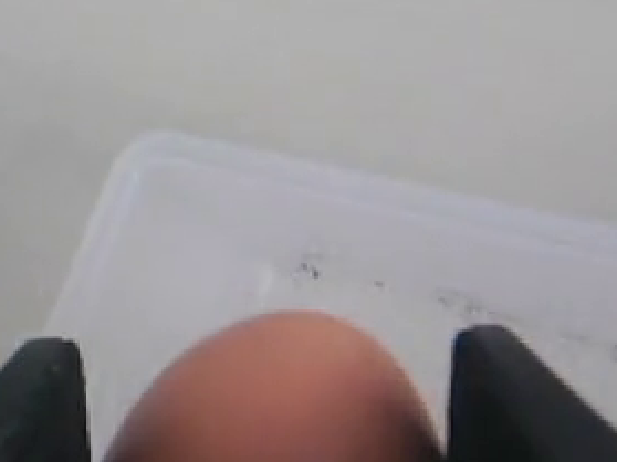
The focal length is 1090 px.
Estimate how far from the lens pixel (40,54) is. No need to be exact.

I'd estimate 30 centimetres.

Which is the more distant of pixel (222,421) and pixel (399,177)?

That's pixel (399,177).

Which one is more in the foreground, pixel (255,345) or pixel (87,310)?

Should be pixel (255,345).

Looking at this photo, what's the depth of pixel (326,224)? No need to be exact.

25 centimetres.

